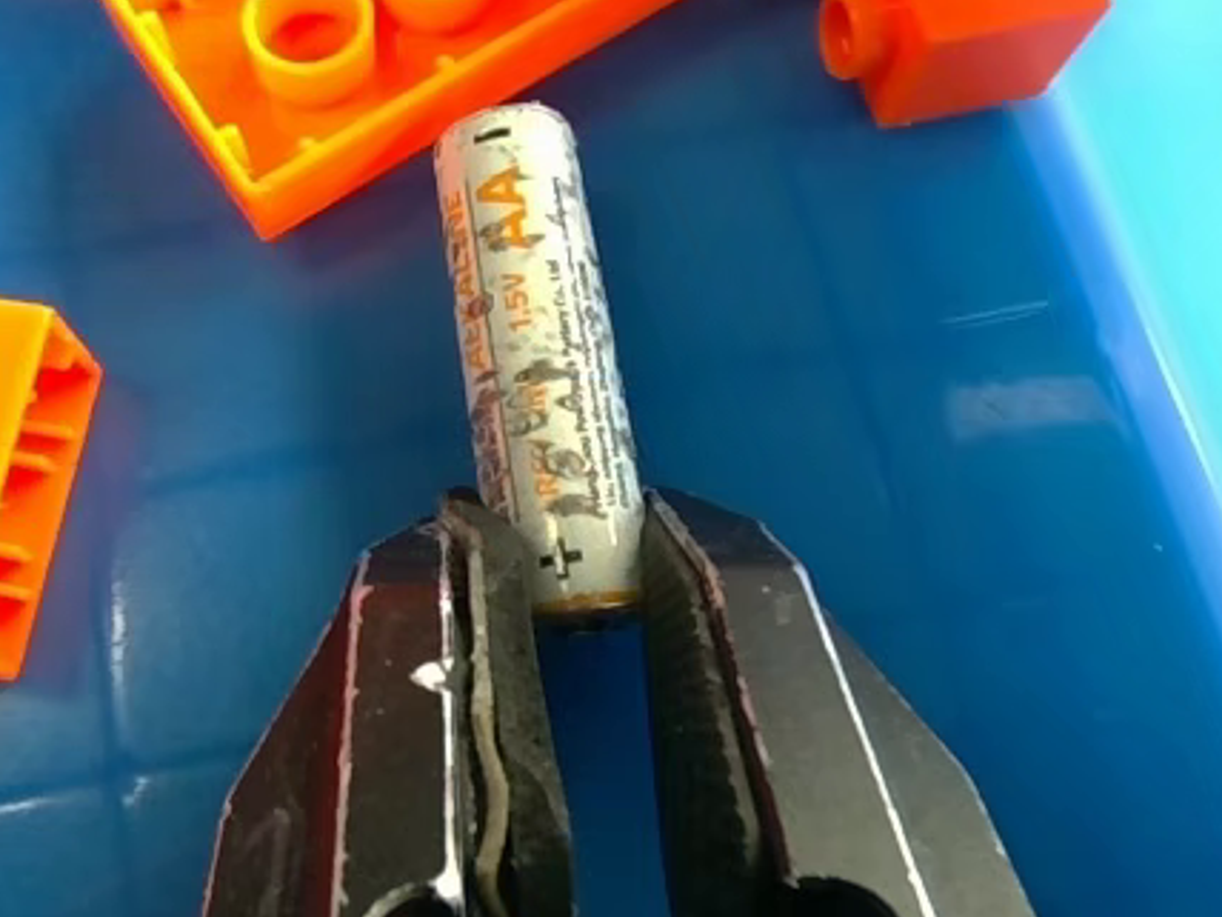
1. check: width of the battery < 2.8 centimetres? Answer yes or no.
yes
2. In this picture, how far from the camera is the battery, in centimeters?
about 9.5 centimetres
